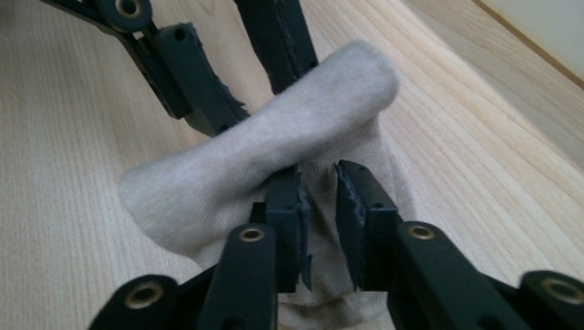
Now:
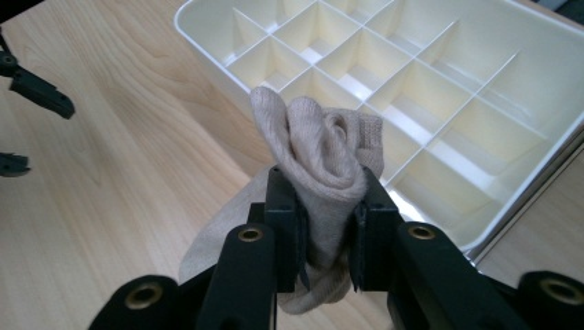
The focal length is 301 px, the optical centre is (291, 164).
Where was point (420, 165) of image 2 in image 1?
out of view
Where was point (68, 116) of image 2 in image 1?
out of view
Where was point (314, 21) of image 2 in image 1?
out of view
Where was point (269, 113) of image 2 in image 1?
moved
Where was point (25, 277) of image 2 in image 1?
[62, 108]
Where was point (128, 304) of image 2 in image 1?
on the gripper
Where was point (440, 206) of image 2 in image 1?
out of view
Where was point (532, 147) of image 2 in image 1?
out of view
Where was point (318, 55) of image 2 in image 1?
out of view
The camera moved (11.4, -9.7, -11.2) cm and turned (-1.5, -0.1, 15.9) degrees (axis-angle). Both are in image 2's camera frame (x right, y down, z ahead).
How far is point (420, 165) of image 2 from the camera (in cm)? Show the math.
In image 1: out of view, so can't triangulate
Depth by eye ≈ 23.6 cm
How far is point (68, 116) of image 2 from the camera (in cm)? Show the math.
In image 1: out of view, so can't triangulate
Depth by eye ≈ 23.6 cm
